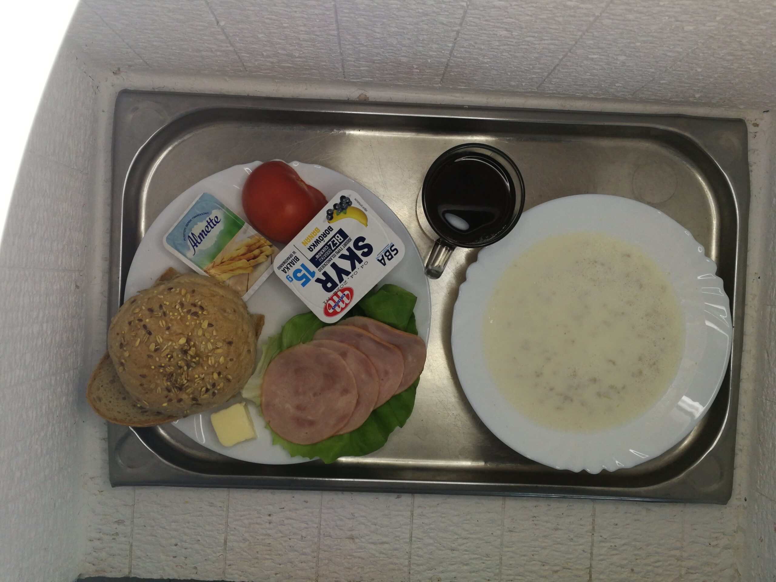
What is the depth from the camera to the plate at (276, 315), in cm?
50.9
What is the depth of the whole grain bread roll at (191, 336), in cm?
46.1
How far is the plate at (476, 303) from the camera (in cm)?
51.4
